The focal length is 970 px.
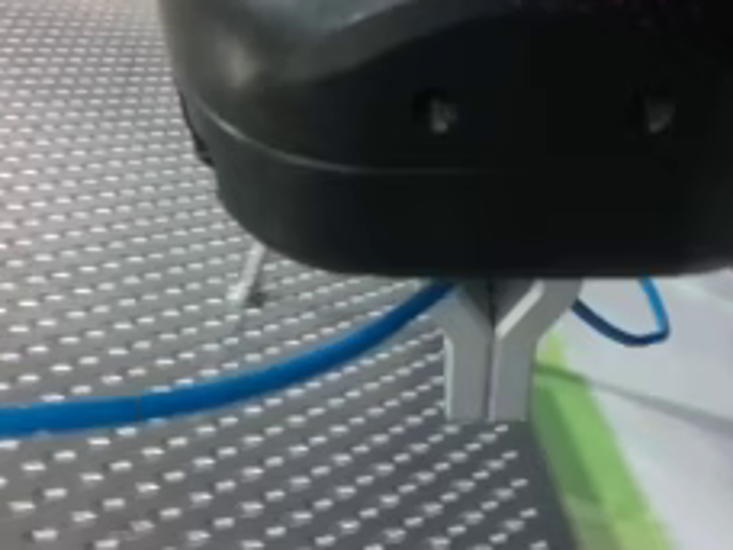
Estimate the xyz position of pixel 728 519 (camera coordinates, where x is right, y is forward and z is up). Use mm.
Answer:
(186, 488, -126)

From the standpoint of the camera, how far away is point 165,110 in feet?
2.196

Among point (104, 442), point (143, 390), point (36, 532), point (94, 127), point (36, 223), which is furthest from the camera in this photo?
point (94, 127)

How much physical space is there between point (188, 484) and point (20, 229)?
0.586 ft

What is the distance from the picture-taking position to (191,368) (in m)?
0.434

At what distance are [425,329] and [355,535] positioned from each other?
18.2 cm

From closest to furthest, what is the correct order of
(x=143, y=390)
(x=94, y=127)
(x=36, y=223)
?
(x=143, y=390) → (x=36, y=223) → (x=94, y=127)

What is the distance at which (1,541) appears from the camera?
31.8 cm

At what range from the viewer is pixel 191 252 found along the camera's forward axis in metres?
0.521

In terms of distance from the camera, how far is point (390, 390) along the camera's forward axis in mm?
474

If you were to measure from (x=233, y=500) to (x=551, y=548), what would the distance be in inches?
5.61

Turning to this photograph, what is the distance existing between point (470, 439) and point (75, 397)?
0.184 metres

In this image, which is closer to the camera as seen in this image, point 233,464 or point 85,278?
point 233,464

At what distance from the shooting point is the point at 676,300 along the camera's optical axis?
766 millimetres

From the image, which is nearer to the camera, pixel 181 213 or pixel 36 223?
pixel 36 223

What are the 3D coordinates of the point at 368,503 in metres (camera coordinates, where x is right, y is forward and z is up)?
(0.001, 0.397, -0.094)

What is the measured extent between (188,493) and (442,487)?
11.6 centimetres

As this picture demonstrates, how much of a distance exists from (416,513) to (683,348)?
13.45 inches

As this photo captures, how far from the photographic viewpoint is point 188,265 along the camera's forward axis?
1.670 feet

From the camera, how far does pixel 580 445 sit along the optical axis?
19.49 inches

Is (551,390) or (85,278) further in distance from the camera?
(551,390)

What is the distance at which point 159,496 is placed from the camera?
359mm

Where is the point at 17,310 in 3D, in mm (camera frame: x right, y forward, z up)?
(-148, 425, -16)
